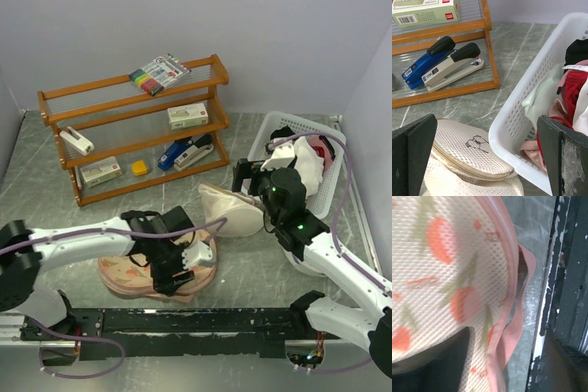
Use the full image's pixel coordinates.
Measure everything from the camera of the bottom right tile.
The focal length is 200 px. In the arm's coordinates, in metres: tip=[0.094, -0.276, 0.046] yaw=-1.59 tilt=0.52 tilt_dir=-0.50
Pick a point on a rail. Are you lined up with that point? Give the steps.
Rail: pixel (584, 288)
Spot straight below the gripper: (501, 315)
Offset right in the image ≈ 0.093 m
Offset up in the image ≈ 0.010 m
Image right, in the arm's axes = (cos(yaw), sin(yaw)) = (cos(-1.59), sin(-1.59)) = (-0.019, -1.000)
Image up, in the arm's axes = (-sin(yaw), cos(yaw)) = (1.000, -0.019)
Move = offset right · image right + offset up · image up = 0.093 · (-0.019, -1.000) + 0.010 · (1.000, -0.019) = (0.008, -0.093) m
Goal = tip + move = (0.094, -0.276) + (0.008, -0.093) = (0.102, -0.369) m
Length of the move = √(0.008² + (-0.093)²) = 0.093 m
Lined up (within 0.02 m)? 0.093 ≥ 0.02, so no
